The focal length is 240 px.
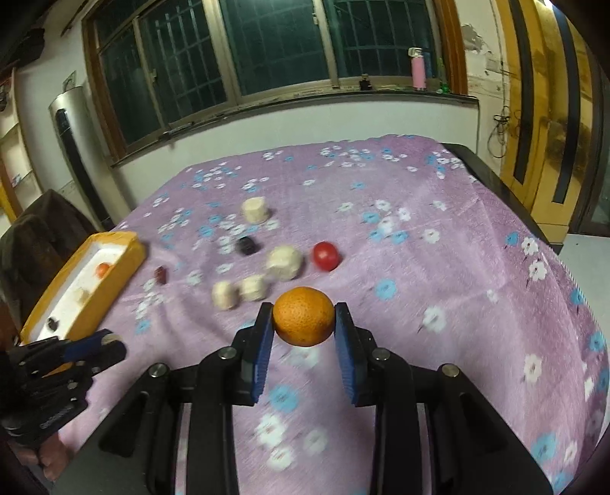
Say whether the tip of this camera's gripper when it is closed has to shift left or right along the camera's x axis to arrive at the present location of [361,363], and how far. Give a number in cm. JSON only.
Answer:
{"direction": "right", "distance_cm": 1.8}

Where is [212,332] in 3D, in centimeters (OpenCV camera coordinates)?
(-8.5, 7.8, 20.3)

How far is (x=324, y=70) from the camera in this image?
3.158 ft

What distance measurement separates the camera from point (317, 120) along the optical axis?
41.97 inches

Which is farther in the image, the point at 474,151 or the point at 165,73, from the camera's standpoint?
the point at 165,73

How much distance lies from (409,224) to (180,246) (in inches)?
12.86

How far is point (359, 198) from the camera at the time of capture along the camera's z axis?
1.059 ft

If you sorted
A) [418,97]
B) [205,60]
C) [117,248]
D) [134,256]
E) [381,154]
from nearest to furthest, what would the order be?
[134,256], [117,248], [381,154], [418,97], [205,60]

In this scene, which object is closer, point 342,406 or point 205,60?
point 342,406

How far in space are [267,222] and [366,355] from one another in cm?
27.8

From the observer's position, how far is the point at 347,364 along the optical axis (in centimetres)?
7.4

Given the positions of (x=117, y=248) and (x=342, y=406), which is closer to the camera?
(x=342, y=406)

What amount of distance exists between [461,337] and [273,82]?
55.94 inches

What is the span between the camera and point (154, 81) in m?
1.060

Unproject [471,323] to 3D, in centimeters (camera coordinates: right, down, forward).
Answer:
(13.7, 5.9, 14.8)

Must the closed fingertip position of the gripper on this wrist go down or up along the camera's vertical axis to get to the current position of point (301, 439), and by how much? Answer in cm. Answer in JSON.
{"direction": "down", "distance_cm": 9.1}

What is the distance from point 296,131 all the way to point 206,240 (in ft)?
3.336

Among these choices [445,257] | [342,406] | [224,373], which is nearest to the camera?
[224,373]

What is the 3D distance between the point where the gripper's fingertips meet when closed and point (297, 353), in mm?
64

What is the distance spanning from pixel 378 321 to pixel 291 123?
1182 millimetres

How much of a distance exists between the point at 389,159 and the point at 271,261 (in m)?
0.335

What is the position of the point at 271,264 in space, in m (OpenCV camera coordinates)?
(-0.030, 0.013, 0.229)

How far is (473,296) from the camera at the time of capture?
0.538ft

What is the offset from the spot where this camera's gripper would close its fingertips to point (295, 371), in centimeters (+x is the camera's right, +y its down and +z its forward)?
(-0.6, 5.5, 3.4)

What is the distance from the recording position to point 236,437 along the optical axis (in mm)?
126

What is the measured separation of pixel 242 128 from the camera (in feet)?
3.826

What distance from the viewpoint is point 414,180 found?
33.5 cm
